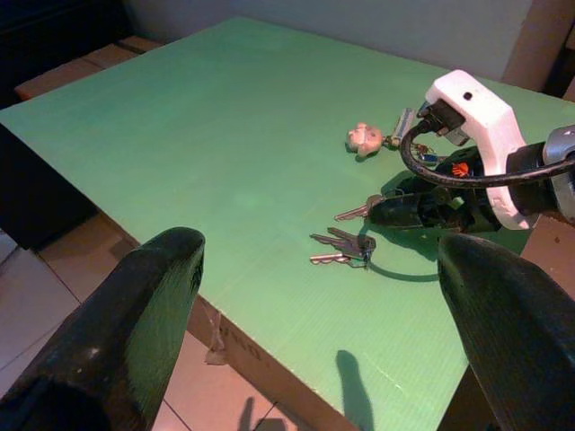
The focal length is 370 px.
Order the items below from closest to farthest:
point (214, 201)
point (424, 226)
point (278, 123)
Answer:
point (424, 226), point (214, 201), point (278, 123)

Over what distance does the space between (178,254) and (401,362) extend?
0.674 feet

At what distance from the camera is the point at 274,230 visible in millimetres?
321

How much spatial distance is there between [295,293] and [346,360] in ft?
0.202

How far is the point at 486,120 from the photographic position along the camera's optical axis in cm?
21.6

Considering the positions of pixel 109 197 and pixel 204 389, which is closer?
pixel 109 197

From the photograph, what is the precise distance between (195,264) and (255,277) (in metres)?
0.197

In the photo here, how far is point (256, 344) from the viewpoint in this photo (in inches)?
10.01

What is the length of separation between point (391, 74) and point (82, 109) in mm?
419

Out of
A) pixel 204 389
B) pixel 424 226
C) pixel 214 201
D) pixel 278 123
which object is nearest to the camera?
pixel 424 226

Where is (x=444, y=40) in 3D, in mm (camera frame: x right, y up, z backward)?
(213, 246, -501)

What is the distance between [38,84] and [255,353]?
83.0 cm

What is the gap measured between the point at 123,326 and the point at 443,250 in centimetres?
7.7

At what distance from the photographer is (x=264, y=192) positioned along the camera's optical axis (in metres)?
0.354

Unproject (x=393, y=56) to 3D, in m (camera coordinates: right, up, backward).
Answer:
(0.158, 0.248, -0.554)

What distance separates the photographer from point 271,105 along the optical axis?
0.464 m

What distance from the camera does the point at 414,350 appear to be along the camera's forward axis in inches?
9.61

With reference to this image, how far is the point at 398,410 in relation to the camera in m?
0.220

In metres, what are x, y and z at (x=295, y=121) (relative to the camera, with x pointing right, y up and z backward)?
(0.006, 0.115, -0.435)

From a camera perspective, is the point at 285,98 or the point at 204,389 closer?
the point at 285,98

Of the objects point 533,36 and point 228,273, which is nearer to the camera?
point 228,273

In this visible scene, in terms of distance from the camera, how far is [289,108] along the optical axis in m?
0.457

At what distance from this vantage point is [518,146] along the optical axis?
0.229 m
